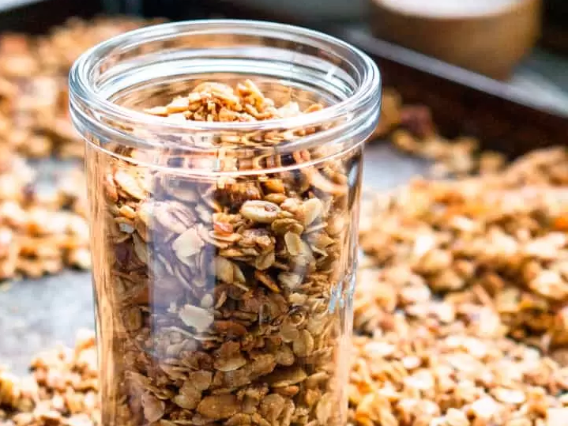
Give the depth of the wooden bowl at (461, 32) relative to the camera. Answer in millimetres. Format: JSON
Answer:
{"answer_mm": 982}
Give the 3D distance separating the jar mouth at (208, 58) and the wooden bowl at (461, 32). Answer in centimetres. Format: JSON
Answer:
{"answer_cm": 31.9}
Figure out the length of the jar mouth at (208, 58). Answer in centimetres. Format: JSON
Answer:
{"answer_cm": 10.8}
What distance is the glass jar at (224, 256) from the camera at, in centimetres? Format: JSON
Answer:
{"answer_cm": 60.5}
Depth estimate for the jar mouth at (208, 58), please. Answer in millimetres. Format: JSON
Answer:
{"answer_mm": 694}
